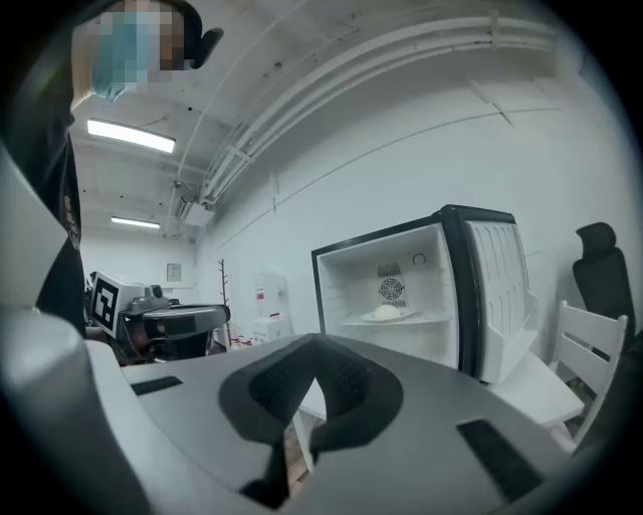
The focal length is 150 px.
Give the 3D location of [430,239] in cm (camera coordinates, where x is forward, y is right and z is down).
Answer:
(39.5, 33.6, -5.6)

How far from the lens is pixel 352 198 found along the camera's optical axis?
1.21m

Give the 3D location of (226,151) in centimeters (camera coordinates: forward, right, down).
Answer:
(156.9, -120.7, -140.3)

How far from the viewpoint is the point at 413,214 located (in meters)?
0.93

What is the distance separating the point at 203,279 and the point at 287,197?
10.932 feet

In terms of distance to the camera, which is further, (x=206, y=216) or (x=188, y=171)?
(x=206, y=216)

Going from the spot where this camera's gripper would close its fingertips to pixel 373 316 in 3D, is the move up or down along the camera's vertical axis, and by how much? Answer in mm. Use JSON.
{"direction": "down", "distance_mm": 135}

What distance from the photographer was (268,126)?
51.90 inches

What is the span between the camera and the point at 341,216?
49.71 inches

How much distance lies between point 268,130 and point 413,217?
1634 mm

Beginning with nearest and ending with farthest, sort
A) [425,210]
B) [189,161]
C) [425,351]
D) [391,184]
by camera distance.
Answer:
1. [425,351]
2. [425,210]
3. [391,184]
4. [189,161]

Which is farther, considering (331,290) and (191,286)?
(191,286)

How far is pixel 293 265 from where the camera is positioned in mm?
1532

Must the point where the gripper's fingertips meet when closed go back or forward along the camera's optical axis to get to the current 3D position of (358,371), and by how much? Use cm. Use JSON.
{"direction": "back", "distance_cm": 3.9}

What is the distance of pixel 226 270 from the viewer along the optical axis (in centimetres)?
247.3

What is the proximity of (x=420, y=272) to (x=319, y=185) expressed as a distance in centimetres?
124.6

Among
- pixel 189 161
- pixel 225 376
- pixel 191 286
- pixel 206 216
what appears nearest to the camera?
pixel 225 376

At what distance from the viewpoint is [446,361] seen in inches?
12.41

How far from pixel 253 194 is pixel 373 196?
1.80 m

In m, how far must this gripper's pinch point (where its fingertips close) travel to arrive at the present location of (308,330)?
1.41

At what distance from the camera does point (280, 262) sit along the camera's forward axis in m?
1.65

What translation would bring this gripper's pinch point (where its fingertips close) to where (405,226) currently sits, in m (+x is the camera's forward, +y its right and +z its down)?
(0.251, 0.231, -0.135)

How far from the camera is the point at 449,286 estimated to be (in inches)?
11.56

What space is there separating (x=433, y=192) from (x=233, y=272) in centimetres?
270.3

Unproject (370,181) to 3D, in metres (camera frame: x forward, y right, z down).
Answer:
(1.124, 0.418, -0.625)

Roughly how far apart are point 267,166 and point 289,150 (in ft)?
1.46
